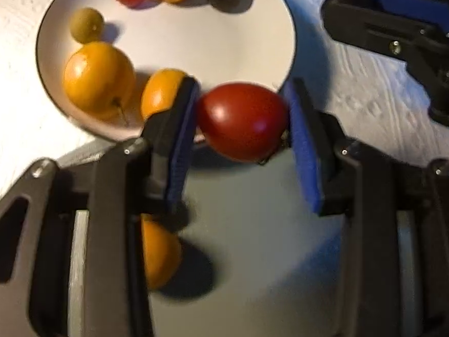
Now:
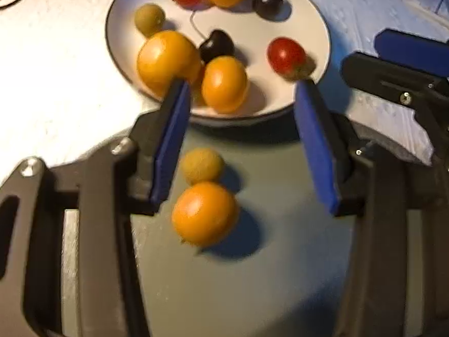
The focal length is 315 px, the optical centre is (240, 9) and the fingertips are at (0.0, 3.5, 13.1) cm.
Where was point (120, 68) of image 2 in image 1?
[46, 88]
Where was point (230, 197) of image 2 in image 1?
[172, 236]
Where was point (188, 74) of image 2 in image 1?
[116, 92]
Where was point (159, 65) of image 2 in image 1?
[81, 85]
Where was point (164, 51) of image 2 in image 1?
[86, 69]
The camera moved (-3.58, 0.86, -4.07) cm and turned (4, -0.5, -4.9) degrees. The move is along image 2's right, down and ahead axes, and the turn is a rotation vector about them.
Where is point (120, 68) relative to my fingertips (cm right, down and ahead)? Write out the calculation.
Match in image 1: (46, 88)
Lens distortion: too large to triangulate
Depth by eye ≈ 19.0 cm
Right of the camera ≈ -7.7 cm
Down from the camera ≈ 3.8 cm
From the fingertips = (right, down, depth) − fingertips = (-7.7, 3.8, 19.0) − (0.0, 3.5, 13.1) = (-7.7, 0.3, 5.9) cm
Is that point where the fingertips would close? no
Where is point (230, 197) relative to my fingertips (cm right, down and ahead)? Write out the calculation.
Match in image 1: (172, 236)
Lens distortion: too large to triangulate
Depth by eye ≈ 14.3 cm
Right of the camera ≈ -0.5 cm
Down from the camera ≈ 9.9 cm
From the fingertips = (right, down, depth) − fingertips = (-0.5, 9.9, 14.3) − (0.0, 3.5, 13.1) = (-0.5, 6.4, 1.2) cm
Is that point where the fingertips would close? no
